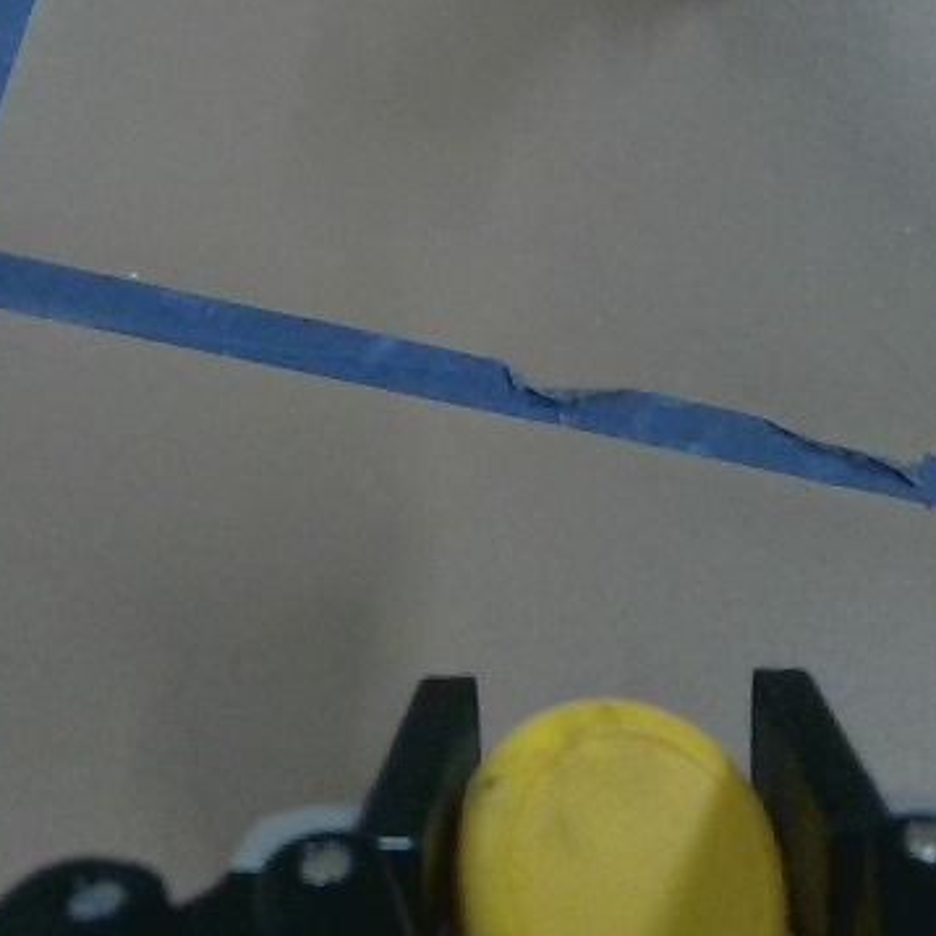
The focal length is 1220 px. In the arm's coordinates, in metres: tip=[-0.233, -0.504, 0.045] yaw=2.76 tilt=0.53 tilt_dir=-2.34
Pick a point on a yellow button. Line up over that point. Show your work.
Yellow button: at (607, 824)
Going straight down, the gripper lands at: (607, 746)
Gap right in the image ≈ -0.007 m
Gap up in the image ≈ -0.008 m
Image right, in the arm's axes = (cos(yaw), sin(yaw)) = (cos(2.76), sin(2.76)) = (-0.928, 0.372)
Image up, in the arm's axes = (-sin(yaw), cos(yaw)) = (-0.372, -0.928)
Move = gap right · image right + gap up · image up = -0.007 · (-0.928, 0.372) + (-0.008) · (-0.372, -0.928) = (0.009, 0.005) m
Target = tip + move = (-0.233, -0.504) + (0.009, 0.005) = (-0.224, -0.499) m
Distance to move = √(0.009² + 0.005²) = 0.010 m
Lined up to begin with (within 0.02 m)? 0.010 < 0.02, so yes
